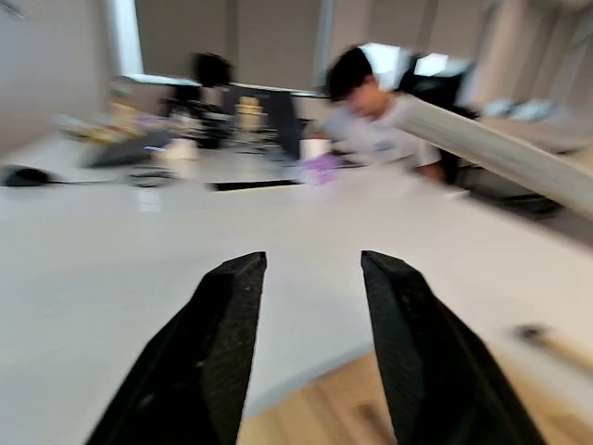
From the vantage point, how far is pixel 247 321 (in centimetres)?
7.8

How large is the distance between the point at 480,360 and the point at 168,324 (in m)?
0.066

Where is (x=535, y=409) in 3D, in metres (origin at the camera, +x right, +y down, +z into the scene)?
(0.193, 0.142, 0.233)

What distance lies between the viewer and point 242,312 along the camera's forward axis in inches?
2.88

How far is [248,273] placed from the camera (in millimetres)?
79

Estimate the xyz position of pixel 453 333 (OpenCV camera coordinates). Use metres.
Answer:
(0.031, 0.020, 0.059)

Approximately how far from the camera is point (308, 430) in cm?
19.4

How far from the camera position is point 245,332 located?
0.245 ft

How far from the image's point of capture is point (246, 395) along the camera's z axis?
7.5cm

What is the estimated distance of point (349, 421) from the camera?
0.660 ft

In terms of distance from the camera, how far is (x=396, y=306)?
6.6cm

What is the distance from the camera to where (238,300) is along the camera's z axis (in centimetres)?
7.0

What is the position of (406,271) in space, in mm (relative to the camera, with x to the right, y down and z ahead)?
(26, 8, 73)
